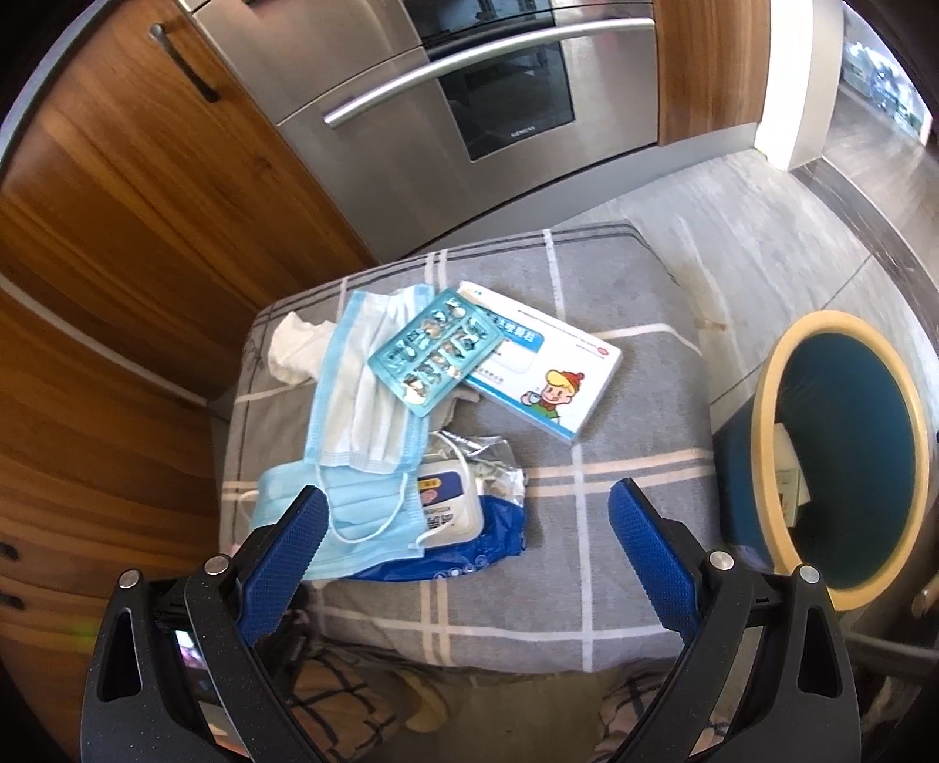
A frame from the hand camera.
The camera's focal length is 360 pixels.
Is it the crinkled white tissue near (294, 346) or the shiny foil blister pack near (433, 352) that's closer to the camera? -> The shiny foil blister pack
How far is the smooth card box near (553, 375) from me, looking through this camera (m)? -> Approx. 0.272m
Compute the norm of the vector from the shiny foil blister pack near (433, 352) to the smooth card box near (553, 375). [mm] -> Approx. 95mm
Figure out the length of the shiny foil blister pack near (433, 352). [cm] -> Approx. 9.8cm
